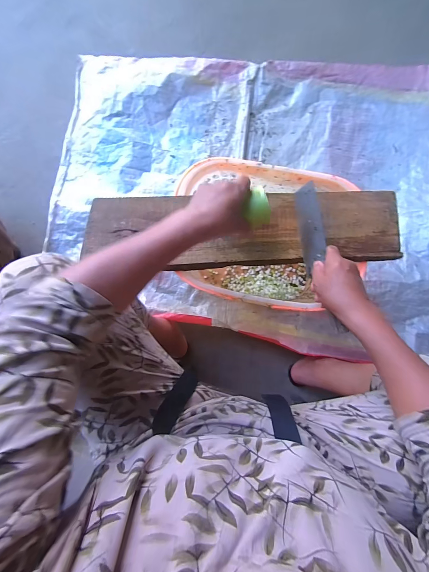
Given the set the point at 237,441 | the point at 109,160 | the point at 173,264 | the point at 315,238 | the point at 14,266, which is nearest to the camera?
the point at 237,441

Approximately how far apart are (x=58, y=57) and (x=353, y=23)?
0.963 m

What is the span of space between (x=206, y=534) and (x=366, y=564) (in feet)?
0.367

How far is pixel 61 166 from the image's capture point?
84.2 cm

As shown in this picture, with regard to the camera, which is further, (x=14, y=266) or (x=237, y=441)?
(x=14, y=266)

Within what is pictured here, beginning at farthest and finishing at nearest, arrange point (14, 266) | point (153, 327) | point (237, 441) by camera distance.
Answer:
point (153, 327) > point (14, 266) > point (237, 441)

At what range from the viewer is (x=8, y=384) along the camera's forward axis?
0.197 meters

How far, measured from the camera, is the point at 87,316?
0.848 feet

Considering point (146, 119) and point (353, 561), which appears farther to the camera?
point (146, 119)

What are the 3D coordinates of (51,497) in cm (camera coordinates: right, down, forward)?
(-11.0, 14.2, 17.9)

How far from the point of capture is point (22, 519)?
0.154 m

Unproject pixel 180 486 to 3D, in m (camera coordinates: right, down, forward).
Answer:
(-0.028, 0.160, 0.214)

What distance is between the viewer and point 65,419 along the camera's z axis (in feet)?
0.699

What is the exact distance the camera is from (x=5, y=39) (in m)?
0.922

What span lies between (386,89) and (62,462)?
114.8cm

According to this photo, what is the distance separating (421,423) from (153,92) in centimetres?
101.9

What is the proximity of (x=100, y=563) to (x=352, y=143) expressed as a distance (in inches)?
39.75

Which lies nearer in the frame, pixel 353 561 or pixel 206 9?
pixel 353 561

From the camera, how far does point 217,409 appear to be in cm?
37.1

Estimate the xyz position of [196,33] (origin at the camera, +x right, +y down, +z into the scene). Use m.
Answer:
(-0.058, -0.831, 0.880)

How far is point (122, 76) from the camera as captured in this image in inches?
32.94

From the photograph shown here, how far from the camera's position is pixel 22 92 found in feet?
2.907

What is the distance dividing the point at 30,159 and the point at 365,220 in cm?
100.1
